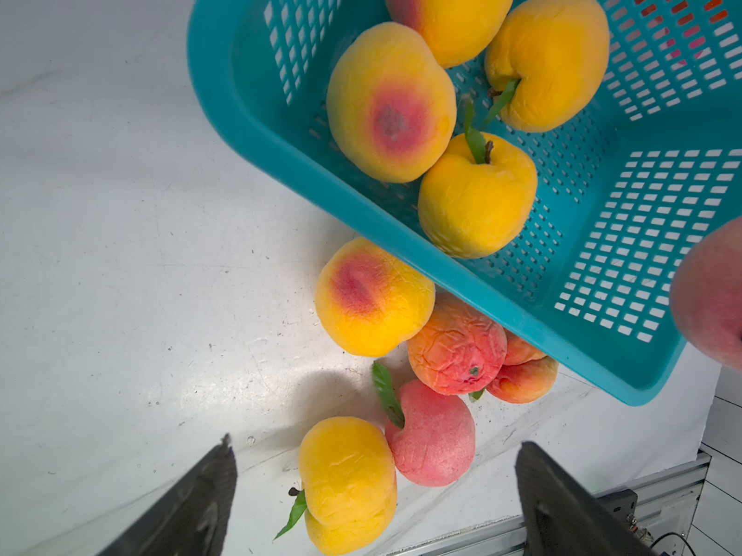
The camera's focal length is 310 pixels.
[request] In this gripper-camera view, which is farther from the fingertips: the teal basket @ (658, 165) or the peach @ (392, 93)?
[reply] The teal basket.
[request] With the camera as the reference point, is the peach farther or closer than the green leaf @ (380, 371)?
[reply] Closer.
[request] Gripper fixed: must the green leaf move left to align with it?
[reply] Yes.
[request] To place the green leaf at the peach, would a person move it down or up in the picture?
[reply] Up.
